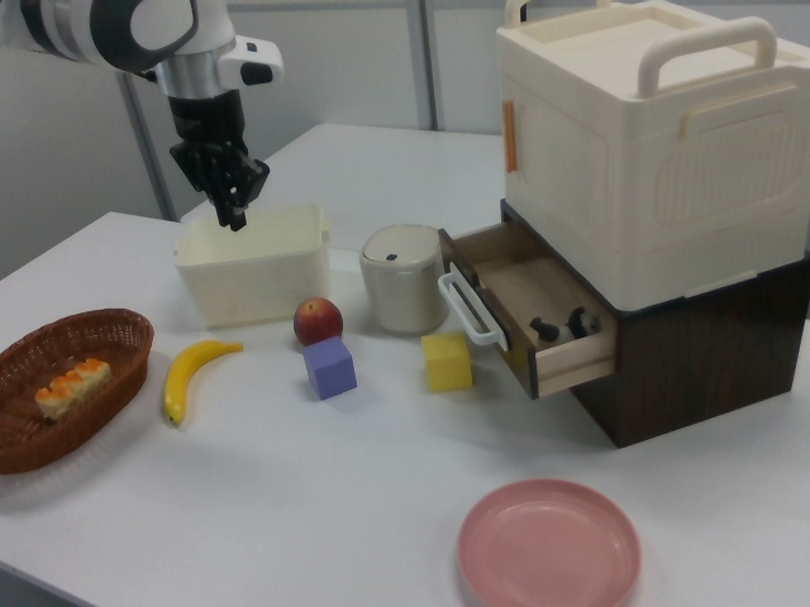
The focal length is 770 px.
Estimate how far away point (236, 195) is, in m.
0.889
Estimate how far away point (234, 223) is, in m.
0.912
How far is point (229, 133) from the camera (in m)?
0.825
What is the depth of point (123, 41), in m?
0.661
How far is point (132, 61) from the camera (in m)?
0.680
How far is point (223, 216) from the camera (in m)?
0.925
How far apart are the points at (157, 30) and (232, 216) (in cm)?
26.6
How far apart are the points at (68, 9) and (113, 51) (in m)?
0.047
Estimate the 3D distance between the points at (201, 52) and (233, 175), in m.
0.151
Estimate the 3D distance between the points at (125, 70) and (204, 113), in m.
0.118
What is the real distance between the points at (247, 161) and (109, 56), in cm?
20.6
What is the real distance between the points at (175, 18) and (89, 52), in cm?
8.1
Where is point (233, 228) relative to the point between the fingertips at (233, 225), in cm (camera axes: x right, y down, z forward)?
0.4, 0.5, -1.6
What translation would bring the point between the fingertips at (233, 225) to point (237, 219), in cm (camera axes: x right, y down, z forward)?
1.0, -0.5, -2.3
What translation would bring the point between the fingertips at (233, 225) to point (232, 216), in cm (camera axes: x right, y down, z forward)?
0.5, -0.8, -2.8
